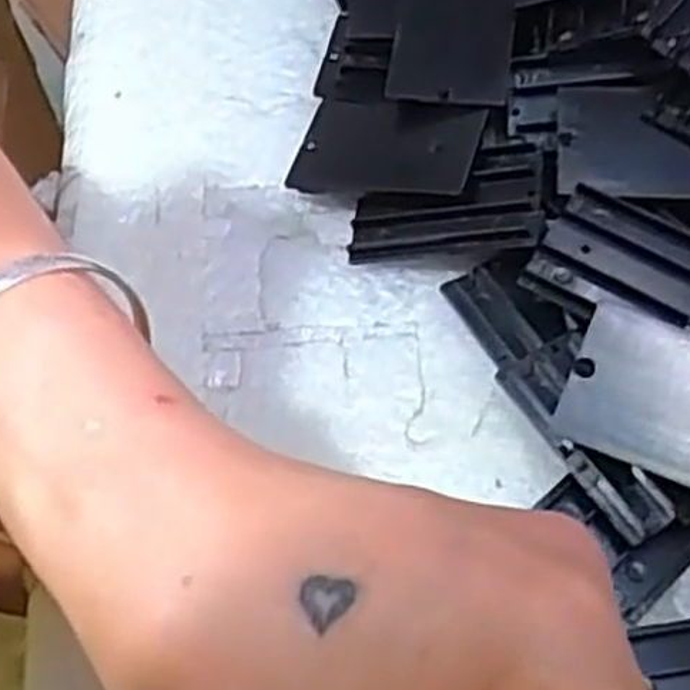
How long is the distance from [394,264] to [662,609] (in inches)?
4.63

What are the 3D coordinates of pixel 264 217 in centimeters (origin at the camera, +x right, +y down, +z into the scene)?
(-2.5, -3.9, 32.3)

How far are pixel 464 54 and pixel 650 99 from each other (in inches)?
2.23

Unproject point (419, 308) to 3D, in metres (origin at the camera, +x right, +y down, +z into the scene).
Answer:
(0.021, -0.010, 0.304)

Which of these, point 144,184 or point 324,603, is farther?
point 144,184

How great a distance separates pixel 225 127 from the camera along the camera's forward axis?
337mm

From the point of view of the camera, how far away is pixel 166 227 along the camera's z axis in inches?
12.49

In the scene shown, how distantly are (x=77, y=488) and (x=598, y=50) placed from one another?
0.21 m

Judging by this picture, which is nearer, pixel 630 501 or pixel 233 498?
pixel 233 498

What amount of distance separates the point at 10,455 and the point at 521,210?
0.17 m

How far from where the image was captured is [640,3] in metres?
0.30

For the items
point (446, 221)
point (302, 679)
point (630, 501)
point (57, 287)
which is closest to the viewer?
point (302, 679)

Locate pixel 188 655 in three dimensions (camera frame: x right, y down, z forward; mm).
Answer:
(-23, 46, 158)

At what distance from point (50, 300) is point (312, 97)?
16.4 cm

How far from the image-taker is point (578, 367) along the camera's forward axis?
0.26 m

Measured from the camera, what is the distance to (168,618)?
160 millimetres

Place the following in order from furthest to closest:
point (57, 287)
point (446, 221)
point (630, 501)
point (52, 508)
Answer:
point (446, 221) > point (630, 501) > point (57, 287) > point (52, 508)

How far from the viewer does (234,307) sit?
30.5cm

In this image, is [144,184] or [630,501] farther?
[144,184]

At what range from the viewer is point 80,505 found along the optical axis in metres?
0.17

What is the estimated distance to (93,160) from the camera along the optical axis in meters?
0.34

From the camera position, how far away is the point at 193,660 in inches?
6.22

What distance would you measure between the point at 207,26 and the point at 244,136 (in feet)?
0.17
